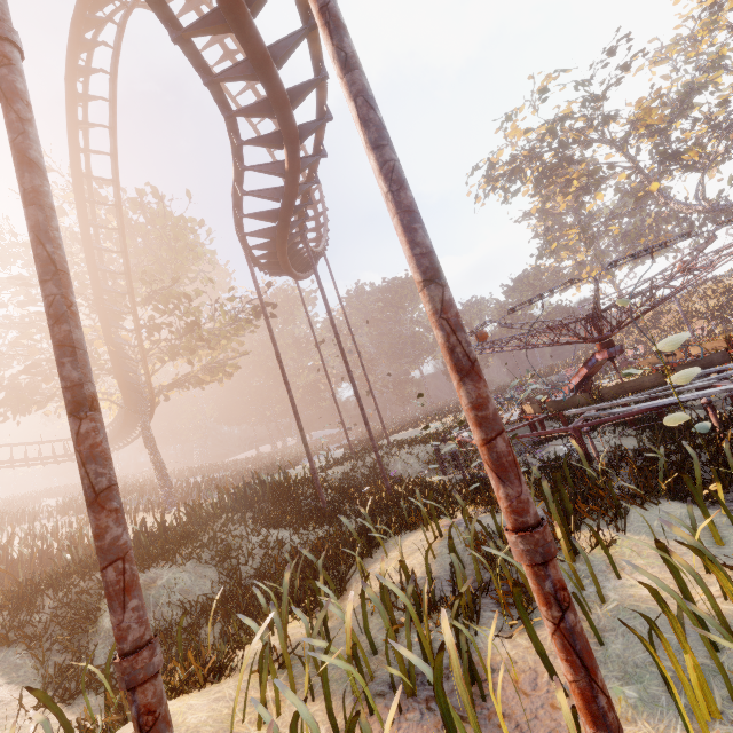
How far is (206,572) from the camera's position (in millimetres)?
8734

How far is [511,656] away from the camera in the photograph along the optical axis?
3.62m

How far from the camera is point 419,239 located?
1.92m

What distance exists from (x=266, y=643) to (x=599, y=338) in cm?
1342

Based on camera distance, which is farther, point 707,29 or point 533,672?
point 707,29

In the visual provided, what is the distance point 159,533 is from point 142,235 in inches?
649

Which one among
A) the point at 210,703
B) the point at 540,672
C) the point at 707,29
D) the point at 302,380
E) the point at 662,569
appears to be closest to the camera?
the point at 540,672

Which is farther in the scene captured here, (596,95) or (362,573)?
(596,95)

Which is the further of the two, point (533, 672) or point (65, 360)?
point (533, 672)

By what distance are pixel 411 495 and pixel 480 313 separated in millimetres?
72738

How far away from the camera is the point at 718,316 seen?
97.9 ft

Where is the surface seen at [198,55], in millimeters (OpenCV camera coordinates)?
(-2929, -5429, 6398)

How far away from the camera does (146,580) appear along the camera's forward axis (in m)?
7.91

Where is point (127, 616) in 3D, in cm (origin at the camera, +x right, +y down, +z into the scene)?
(-123, 129, 188)

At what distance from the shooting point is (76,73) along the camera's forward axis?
1320 cm

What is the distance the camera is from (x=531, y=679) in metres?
3.28

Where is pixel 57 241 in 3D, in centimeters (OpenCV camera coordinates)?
(-190, -77, 226)

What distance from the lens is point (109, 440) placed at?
29.1m

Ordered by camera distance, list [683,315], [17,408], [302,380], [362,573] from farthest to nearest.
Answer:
[302,380], [683,315], [17,408], [362,573]

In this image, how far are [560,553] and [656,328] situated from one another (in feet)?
145

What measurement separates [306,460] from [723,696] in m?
36.8

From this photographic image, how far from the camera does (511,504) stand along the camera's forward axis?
173cm

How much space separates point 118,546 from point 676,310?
158 ft
